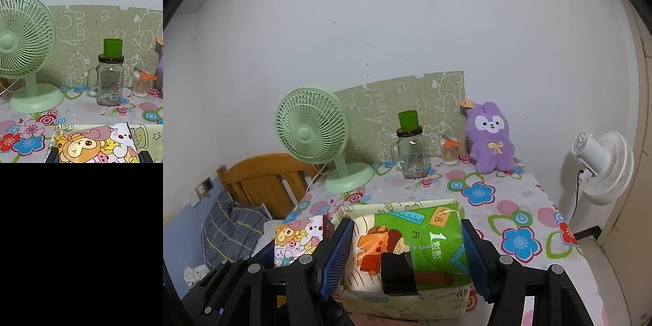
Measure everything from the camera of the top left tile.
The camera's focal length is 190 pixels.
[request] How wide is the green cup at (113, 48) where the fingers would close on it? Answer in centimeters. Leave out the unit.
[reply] 5.0
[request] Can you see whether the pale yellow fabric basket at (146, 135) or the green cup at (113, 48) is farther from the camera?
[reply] green cup
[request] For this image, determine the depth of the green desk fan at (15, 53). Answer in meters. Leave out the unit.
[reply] 0.376
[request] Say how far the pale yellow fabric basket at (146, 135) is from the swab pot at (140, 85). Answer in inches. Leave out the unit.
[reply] 12.4
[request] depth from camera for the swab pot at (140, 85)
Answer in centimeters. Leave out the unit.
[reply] 57.8
